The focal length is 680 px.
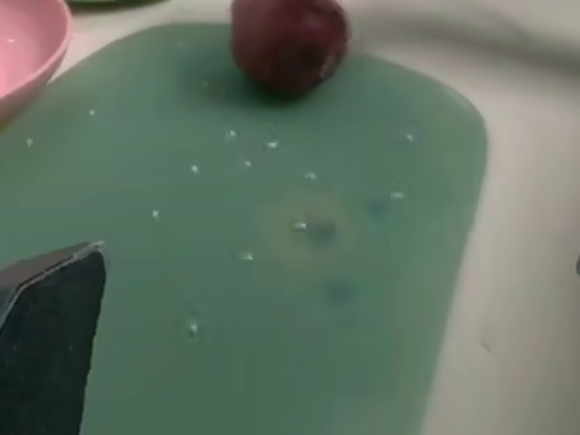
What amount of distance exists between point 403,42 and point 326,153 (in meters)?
0.138

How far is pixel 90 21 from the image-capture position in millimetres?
391

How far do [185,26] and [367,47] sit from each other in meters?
0.107

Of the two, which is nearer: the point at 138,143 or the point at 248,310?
the point at 248,310

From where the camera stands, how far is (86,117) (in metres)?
0.309

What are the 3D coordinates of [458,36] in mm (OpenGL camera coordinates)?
(105, 113, -426)

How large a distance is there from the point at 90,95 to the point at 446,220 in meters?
0.176

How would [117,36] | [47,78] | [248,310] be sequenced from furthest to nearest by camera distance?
1. [117,36]
2. [47,78]
3. [248,310]

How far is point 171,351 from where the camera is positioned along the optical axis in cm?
21.6

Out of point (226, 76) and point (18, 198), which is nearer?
point (18, 198)

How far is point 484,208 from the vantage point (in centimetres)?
29.5

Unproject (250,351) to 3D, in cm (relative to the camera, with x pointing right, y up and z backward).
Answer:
(-1.3, -4.3, -22.0)

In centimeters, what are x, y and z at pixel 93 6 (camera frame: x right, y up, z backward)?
(-11.9, 12.9, -40.8)

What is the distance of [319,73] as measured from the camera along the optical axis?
323 millimetres

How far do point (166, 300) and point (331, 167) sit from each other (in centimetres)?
10.4

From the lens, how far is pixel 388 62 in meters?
0.383

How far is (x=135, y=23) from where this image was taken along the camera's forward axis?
1.296 feet

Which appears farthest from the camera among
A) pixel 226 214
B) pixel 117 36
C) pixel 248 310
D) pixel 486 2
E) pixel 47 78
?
pixel 486 2

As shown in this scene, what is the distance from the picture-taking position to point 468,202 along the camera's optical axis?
296 mm

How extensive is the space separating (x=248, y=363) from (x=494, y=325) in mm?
91

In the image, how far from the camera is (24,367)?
0.235 ft

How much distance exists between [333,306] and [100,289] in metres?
0.150

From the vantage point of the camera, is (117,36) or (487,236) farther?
(117,36)
